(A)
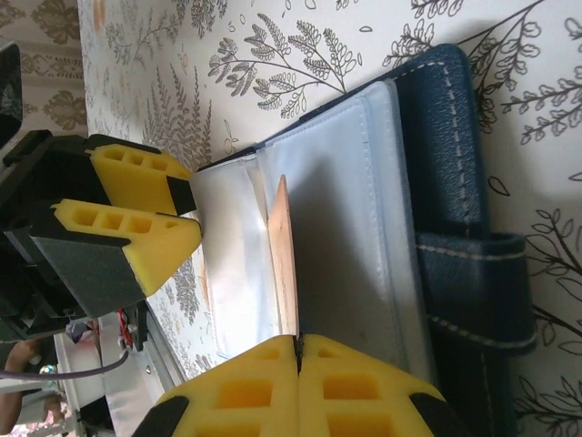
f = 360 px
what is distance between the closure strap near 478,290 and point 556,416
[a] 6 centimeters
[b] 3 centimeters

[b]

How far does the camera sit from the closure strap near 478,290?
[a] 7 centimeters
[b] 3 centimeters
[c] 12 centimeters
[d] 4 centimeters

[a]

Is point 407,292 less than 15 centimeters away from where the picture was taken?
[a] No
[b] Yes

[b]

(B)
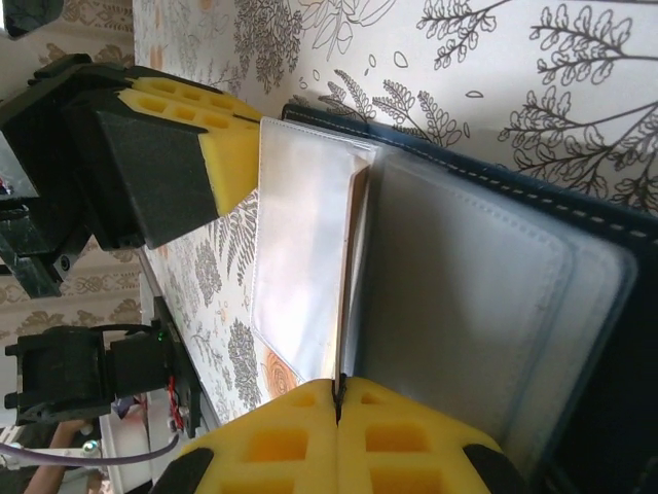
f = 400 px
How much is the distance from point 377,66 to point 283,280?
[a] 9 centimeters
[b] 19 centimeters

[a]

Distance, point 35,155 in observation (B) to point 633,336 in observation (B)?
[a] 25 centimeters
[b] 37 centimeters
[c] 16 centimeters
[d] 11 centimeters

[c]

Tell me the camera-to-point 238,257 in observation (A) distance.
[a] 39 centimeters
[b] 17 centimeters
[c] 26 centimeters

[b]

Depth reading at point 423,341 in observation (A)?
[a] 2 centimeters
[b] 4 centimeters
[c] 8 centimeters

[c]

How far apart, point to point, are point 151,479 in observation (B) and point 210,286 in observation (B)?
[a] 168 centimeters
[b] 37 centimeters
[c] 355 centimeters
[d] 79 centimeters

[d]

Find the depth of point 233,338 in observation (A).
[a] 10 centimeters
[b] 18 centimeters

[b]

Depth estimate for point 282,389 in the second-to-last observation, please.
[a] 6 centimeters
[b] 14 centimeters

[a]

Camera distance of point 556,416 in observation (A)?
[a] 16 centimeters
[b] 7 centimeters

[b]

